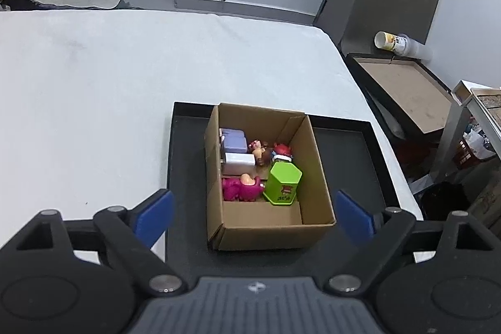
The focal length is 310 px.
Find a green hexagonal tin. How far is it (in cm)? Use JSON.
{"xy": [283, 185], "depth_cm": 45.2}
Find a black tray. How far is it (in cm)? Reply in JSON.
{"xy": [353, 158], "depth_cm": 60.9}
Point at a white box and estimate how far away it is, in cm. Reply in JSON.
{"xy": [239, 160], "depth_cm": 47.0}
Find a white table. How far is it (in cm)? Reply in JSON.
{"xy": [73, 84], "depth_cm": 54.6}
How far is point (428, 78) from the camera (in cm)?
103.2
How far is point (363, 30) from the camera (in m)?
1.009
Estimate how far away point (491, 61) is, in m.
0.820
